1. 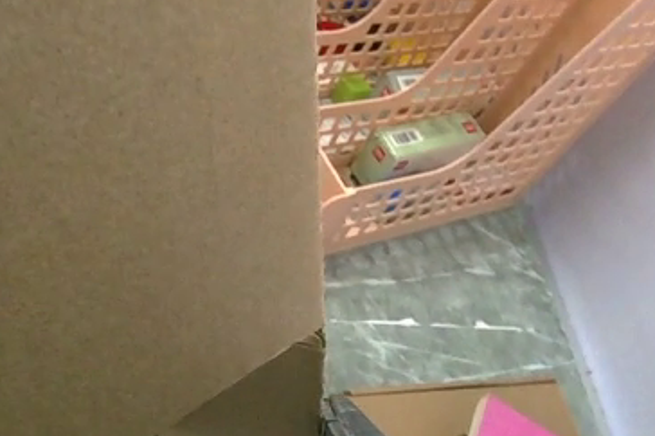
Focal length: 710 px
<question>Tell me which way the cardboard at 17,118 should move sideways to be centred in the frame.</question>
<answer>right</answer>
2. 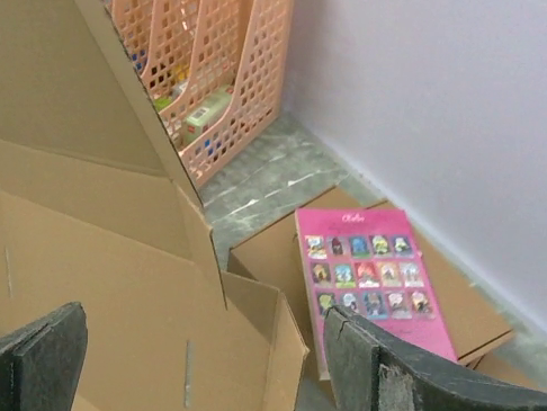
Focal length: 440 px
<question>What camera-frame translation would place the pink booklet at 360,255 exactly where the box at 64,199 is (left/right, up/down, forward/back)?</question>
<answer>0.28 m left / 0.04 m up / 0.12 m back</answer>
